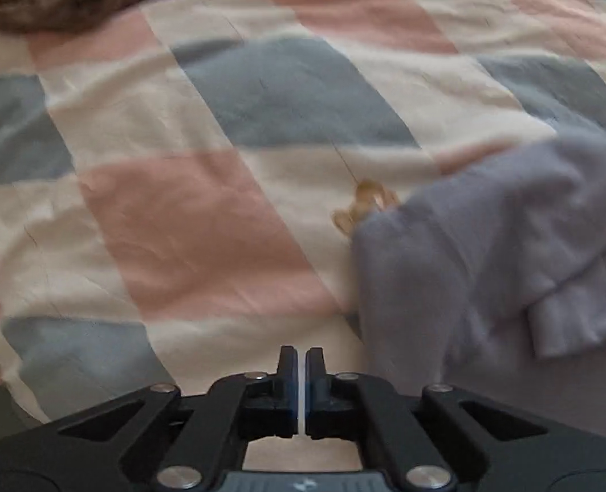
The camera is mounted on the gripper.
How far off is the surface at (130, 114) from the surface at (391, 164)?
[A] 42.5 cm [B] 20.3 cm [C] 9.7 cm
B

Checking: how far is the surface at (391, 164) from my camera right now?
[A] 57.6 cm [B] 29.7 cm [C] 7.9 cm [D] 15.3 cm
B

Which object lies further away from the lens, the surface at (130, 114) or the surface at (550, 214)?
[A] the surface at (130, 114) [B] the surface at (550, 214)
A

